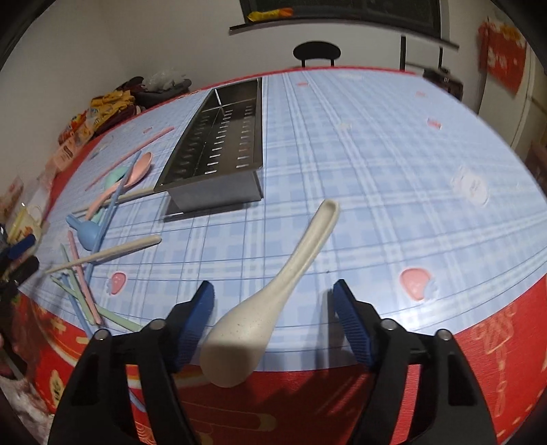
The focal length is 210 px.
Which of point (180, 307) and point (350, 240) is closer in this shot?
point (180, 307)

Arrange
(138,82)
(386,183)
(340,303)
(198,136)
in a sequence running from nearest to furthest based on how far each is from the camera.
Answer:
(340,303), (386,183), (198,136), (138,82)

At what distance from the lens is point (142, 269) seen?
16.3 cm

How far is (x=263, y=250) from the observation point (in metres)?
0.15

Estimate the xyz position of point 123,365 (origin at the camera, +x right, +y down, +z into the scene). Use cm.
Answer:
(-6.0, 5.6, 5.5)

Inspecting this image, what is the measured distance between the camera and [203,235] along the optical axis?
173mm

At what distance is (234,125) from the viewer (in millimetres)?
285

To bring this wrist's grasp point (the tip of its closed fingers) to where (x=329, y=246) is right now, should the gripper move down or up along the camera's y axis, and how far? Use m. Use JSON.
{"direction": "up", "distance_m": 0.023}

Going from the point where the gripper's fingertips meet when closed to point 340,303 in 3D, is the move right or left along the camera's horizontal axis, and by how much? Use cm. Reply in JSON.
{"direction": "right", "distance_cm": 3.5}

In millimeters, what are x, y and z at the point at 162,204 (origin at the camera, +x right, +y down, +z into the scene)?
(-121, -26, 209)

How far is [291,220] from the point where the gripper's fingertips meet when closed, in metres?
0.06

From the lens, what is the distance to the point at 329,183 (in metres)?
0.18

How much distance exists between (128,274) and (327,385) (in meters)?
0.19

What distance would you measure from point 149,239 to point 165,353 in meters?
0.14

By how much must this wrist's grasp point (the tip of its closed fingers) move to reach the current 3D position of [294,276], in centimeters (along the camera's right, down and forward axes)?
(1.4, -0.5, 0.5)

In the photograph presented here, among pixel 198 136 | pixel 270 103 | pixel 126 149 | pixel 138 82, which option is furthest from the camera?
pixel 138 82

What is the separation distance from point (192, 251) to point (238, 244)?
40mm

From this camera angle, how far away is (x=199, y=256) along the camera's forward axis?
0.526 ft

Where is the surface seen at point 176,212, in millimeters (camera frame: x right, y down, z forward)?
(-95, -16, 196)

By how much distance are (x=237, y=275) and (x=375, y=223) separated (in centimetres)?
11.1

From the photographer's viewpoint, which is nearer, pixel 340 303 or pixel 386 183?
pixel 340 303

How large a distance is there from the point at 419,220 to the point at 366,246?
57 mm

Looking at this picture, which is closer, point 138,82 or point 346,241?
point 346,241

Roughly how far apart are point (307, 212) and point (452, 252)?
128 millimetres

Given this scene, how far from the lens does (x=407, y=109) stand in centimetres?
25.4

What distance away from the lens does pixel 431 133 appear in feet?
0.69

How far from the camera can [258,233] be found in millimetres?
164
